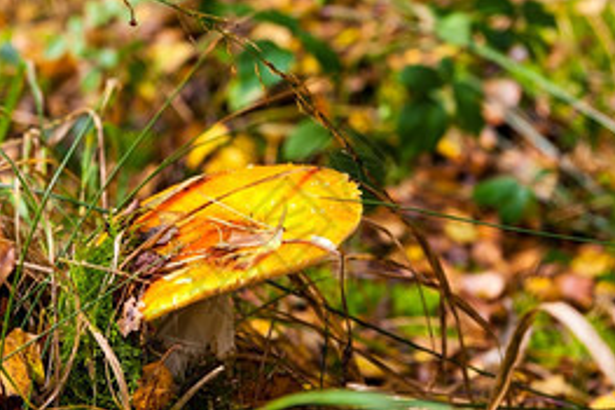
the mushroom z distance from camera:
66.6 cm
